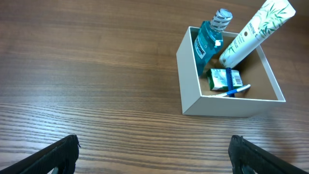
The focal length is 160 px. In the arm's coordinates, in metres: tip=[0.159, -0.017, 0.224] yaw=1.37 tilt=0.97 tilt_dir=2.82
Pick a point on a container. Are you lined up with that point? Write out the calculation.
Container: at (191, 77)
Where the gripper would land, going straight down: (132, 164)
Offset right in the picture ≈ 0.105 m
Offset up in the picture ≈ 0.160 m
Picture right, in the arm's axes = (cos(yaw), sin(yaw)) = (cos(1.37), sin(1.37)) = (0.199, 0.980)
Picture up, in the arm's axes = (-sin(yaw), cos(yaw)) = (-0.980, 0.199)
Move = offset right · picture right + offset up · picture up = 0.105 · (0.199, 0.980) + 0.160 · (-0.980, 0.199) = (-0.136, 0.135) m
Target = tip + move = (0.159, -0.017) + (-0.136, 0.135) = (0.023, 0.118) m
Length of the move = √((-0.136)² + 0.135²) = 0.192 m
Lined up (within 0.02 m)? 0.192 ≥ 0.02, so no
